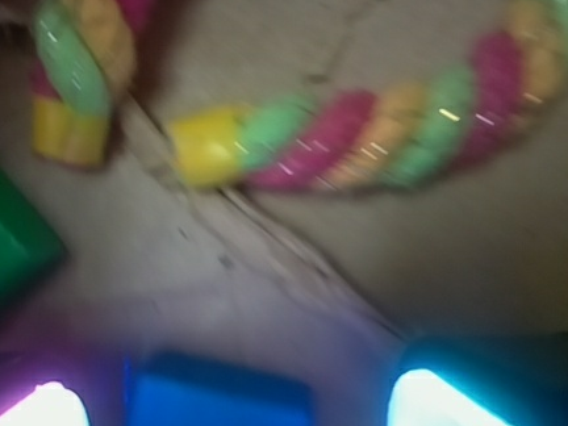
point 243,1 camera range (cm)	10
point 271,191 camera range (cm)	10
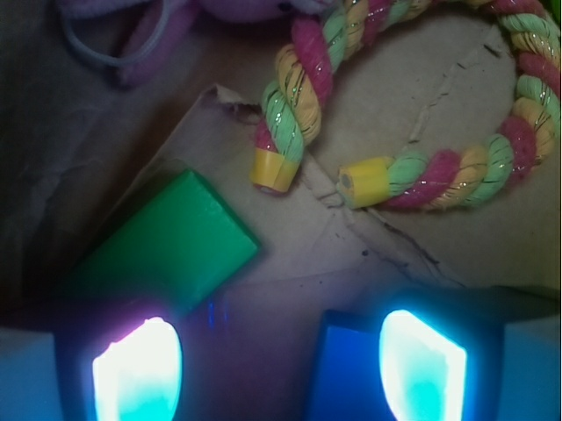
the blue block @ 346,374 camera range (cm)	8
the dark green block @ 172,246 camera range (cm)	8
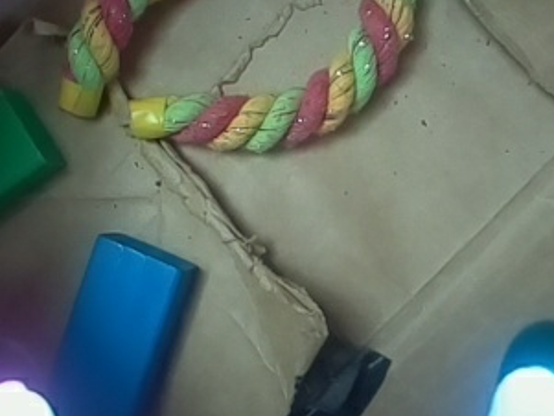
the blue block @ 124,330 camera range (cm)	21
point 319,277 camera range (cm)	22
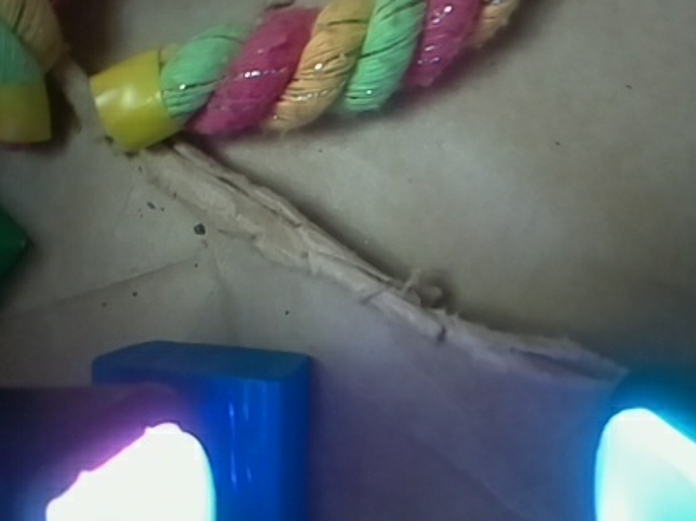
the blue block @ 233,446 camera range (cm)	9
point 602,12 camera range (cm)	10
